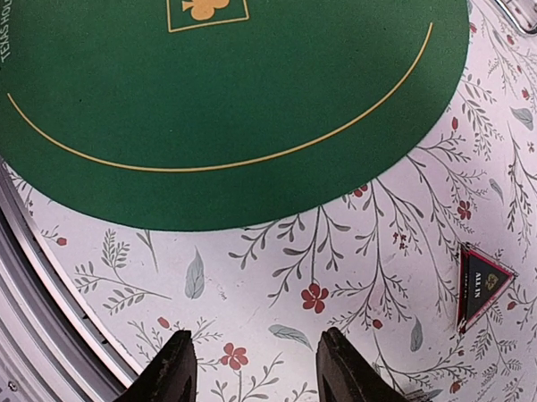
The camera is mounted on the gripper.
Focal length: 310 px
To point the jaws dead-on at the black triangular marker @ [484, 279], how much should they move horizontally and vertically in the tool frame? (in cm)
Right 16.6 cm and down 4.5 cm.
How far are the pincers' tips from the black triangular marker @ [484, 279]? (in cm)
Roughly 18.3 cm.
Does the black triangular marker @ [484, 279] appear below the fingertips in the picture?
No.
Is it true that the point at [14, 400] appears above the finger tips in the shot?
No.
